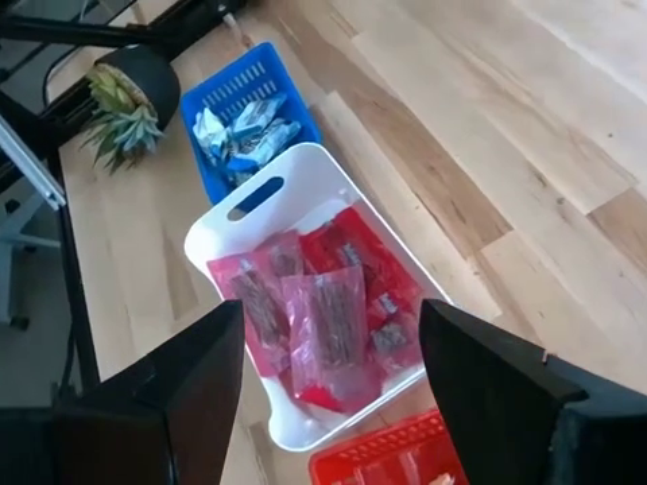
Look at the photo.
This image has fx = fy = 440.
Question: how to center the jaws on the blue tray located at <254, 78>? left or right, up or down, how much
Answer: Left 57 mm; up 56 mm

Question: how far is the hand from the white tray located at <317, 193> at the finger tips
Answer: 281 mm

Question: what is distance of the blue tray located at <254, 78> to the camera
Answer: 465 mm

